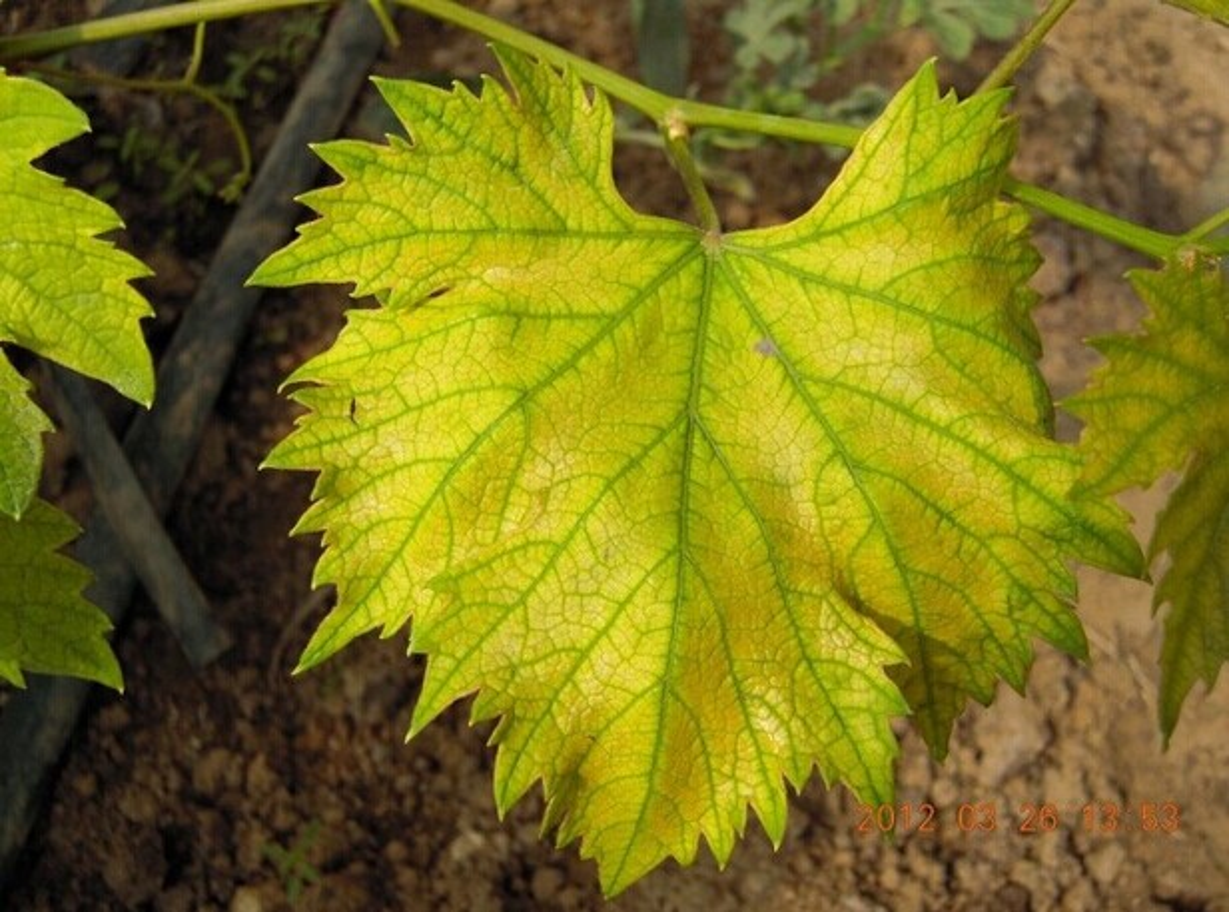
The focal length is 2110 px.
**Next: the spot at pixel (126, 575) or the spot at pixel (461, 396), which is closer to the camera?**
the spot at pixel (461, 396)

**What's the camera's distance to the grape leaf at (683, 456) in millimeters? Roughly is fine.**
approximately 323 millimetres

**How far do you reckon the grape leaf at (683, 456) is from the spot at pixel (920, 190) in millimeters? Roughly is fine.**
approximately 55 millimetres

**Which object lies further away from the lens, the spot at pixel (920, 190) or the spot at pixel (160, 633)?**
the spot at pixel (160, 633)

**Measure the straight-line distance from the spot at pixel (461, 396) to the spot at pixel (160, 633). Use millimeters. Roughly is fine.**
approximately 169 millimetres

